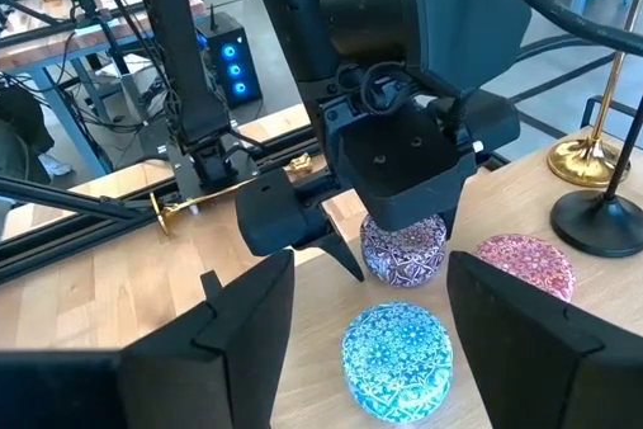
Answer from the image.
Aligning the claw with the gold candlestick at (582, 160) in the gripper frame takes 208 millimetres to the right and 41 millimetres down.
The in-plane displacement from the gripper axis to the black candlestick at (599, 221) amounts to 184 millimetres to the right and 68 millimetres down.
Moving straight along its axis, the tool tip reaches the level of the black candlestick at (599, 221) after 183 millimetres.
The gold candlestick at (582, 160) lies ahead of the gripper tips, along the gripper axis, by 257 millimetres.
